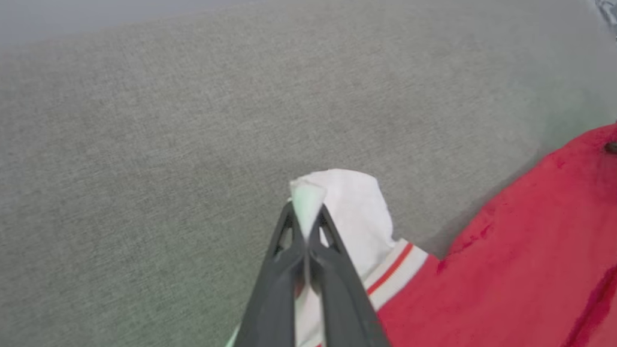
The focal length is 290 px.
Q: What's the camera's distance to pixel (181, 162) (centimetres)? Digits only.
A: 19
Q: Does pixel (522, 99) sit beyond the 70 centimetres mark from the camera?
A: No.
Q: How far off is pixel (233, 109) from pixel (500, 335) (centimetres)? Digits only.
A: 24
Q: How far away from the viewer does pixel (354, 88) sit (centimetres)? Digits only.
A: 24
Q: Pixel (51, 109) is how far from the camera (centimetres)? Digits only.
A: 18
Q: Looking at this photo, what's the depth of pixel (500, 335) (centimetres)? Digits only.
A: 20
